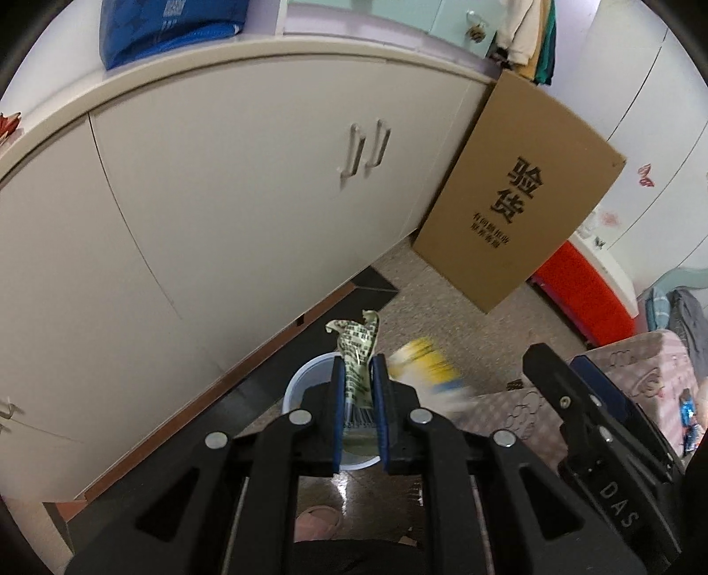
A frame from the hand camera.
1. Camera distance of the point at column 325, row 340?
0.843 meters
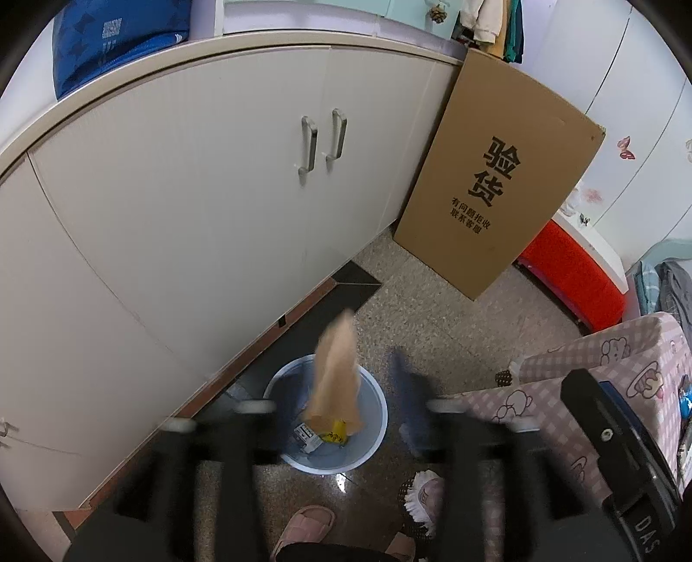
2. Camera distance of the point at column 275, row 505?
0.517 meters
